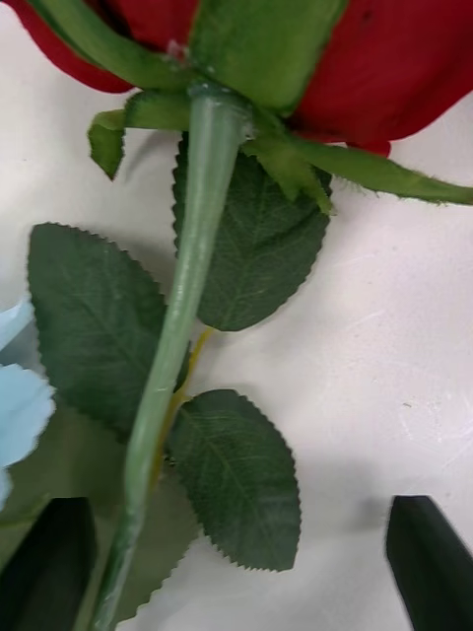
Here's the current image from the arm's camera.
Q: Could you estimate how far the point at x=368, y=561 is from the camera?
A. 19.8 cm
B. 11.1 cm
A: B.
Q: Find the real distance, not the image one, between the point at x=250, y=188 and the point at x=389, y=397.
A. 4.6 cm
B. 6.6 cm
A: B.
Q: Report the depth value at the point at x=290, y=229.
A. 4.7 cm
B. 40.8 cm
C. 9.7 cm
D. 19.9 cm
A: C.
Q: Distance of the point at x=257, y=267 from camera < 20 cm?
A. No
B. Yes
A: B.
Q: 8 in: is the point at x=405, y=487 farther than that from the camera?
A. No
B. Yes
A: A.
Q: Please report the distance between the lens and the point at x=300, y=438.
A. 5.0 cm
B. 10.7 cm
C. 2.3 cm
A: B.
